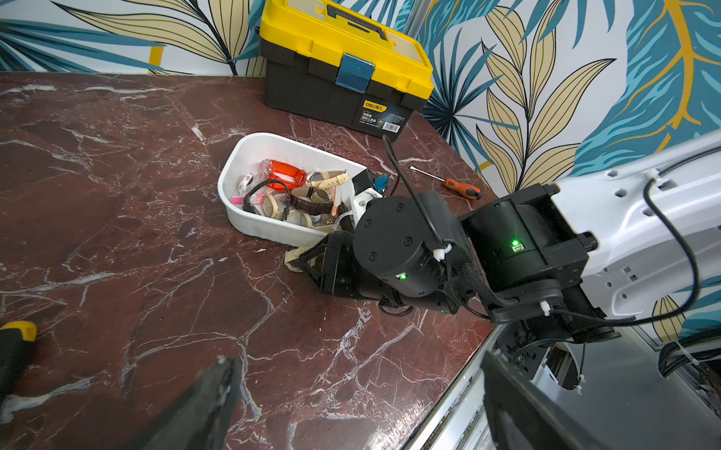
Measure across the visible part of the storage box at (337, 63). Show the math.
Real size ≈ 34.9 cm
Edges: (260, 42), (432, 90)
Apparent size = √((432 - 260)² + (90 - 42)²) = 179 px
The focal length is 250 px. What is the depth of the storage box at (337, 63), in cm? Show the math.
Depth = focal length × real size / apparent size = 250 × 34.9 / 179 = 48.7 cm
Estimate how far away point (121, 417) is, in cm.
23.3
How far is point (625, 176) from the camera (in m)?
0.178
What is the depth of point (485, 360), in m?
0.093
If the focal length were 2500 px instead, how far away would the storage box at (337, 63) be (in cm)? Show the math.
Depth = focal length × real size / apparent size = 2500 × 34.9 / 179 = 487.4 cm
